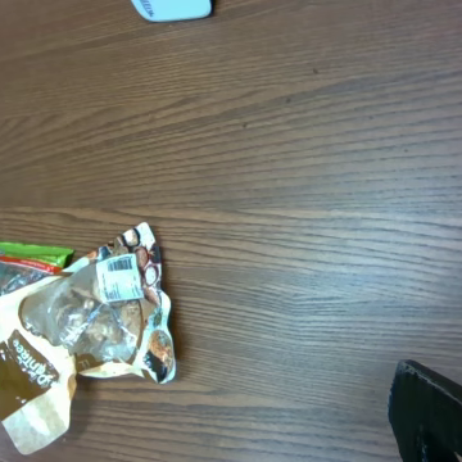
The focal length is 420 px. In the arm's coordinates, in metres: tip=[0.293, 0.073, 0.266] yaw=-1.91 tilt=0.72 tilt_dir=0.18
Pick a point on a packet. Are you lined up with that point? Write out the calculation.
Packet: pixel (28, 366)
Where the gripper would land if it went straight down: (319, 326)
Gap right in the picture ≈ -0.273 m
Gap up in the picture ≈ -0.044 m
Picture right, in the arm's axes = (cos(yaw), sin(yaw)) = (cos(-1.91), sin(-1.91)) = (-0.333, -0.943)
Picture up, in the arm's axes = (-sin(yaw), cos(yaw)) = (0.943, -0.333)
Move = gap right * picture right + gap up * picture up = -0.273 * (-0.333, -0.943) + (-0.044) * (0.943, -0.333) = (0.049, 0.272) m
Goal = tip + move = (0.293, 0.073) + (0.049, 0.272) = (0.342, 0.345) m
Distance to move = sqrt(0.049^2 + 0.272^2) = 0.276 m
Lined up (within 0.02 m)? 0.276 >= 0.02, so no
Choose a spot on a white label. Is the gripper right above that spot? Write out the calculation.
White label: pixel (117, 270)
Where the gripper would land if it went straight down: (319, 326)
Gap right in the picture ≈ -0.182 m
Gap up in the picture ≈ 0.050 m
Picture right, in the arm's axes = (cos(yaw), sin(yaw)) = (cos(-1.91), sin(-1.91)) = (-0.333, -0.943)
Picture up, in the arm's axes = (-sin(yaw), cos(yaw)) = (0.943, -0.333)
Move = gap right * picture right + gap up * picture up = -0.182 * (-0.333, -0.943) + 0.050 * (0.943, -0.333) = (0.108, 0.155) m
Goal = tip + move = (0.293, 0.073) + (0.108, 0.155) = (0.401, 0.228) m
Distance to move = sqrt(0.108^2 + 0.155^2) = 0.189 m
Lined up (within 0.02 m)? 0.189 >= 0.02, so no
